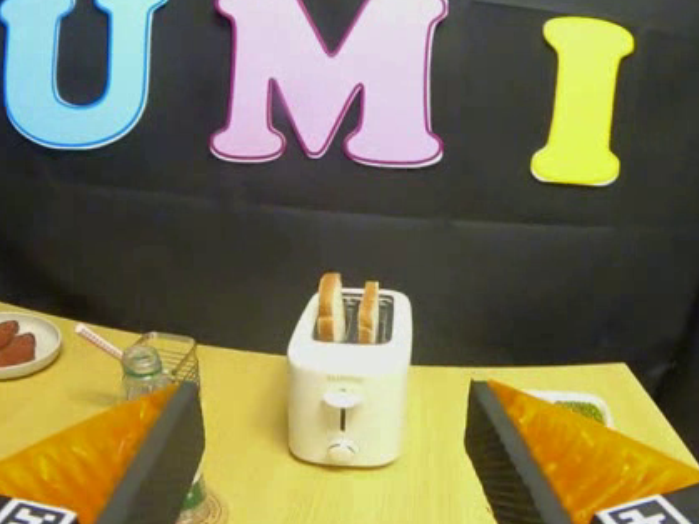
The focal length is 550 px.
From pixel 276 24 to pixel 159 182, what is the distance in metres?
0.331

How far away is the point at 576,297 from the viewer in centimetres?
85.6

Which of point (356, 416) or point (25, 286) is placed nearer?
point (356, 416)

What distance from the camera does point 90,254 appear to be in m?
0.849

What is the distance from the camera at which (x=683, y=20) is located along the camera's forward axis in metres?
0.710

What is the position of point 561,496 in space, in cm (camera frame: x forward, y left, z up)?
(9.3, -4.1, -5.5)

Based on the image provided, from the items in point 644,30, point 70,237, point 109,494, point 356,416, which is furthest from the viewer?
point 70,237

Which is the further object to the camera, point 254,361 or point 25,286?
point 25,286

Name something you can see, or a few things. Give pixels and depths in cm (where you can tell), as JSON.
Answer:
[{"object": "white toaster", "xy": [347, 398], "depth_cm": 50.4}, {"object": "round coaster", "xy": [199, 514], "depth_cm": 46.1}, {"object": "clear glass cup", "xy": [162, 364]}]

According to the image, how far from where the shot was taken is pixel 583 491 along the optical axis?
0.093 meters

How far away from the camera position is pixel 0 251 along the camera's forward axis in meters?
0.876

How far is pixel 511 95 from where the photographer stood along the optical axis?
0.754 meters

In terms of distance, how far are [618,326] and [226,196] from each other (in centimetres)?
70.6

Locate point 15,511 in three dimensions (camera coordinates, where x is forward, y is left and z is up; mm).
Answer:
(72, 56, -53)

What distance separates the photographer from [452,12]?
28.28 inches

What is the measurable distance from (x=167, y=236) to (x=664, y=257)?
83.1 cm

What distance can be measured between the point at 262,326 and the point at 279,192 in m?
0.252

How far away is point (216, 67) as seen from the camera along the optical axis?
0.745 metres
